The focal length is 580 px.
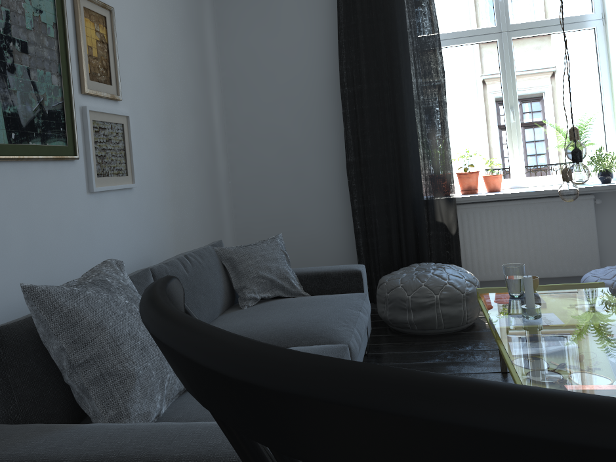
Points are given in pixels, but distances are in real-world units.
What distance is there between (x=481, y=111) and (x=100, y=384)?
4013 mm

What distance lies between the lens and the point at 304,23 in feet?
14.7

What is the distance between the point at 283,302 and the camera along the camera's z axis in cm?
314

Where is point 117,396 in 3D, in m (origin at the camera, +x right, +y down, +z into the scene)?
(-0.51, 0.44, 1.61)

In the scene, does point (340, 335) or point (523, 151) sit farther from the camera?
point (523, 151)

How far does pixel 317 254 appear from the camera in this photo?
4684 millimetres

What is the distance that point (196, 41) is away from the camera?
13.6 feet

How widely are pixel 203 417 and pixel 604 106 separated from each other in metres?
4.21

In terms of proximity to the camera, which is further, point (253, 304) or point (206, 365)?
point (253, 304)

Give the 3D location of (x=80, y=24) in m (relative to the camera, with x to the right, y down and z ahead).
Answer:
(-1.07, -0.97, 2.62)

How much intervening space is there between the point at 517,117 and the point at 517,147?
0.84 feet

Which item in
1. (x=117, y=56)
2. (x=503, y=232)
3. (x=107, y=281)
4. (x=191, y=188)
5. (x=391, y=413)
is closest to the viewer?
(x=391, y=413)

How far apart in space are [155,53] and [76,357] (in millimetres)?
2366

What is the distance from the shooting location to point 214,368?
0.83 ft

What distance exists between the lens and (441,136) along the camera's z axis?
4.25m

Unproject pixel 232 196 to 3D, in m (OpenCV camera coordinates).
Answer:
(-0.62, -0.28, 4.76)

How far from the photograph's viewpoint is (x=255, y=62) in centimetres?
459

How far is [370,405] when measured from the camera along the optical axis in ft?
0.64

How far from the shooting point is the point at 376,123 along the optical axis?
433 centimetres

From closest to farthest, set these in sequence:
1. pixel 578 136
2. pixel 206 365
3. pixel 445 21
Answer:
1. pixel 206 365
2. pixel 578 136
3. pixel 445 21

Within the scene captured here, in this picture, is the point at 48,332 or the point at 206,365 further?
the point at 48,332

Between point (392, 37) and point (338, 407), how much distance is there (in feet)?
14.3

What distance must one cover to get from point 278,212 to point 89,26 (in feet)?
7.53
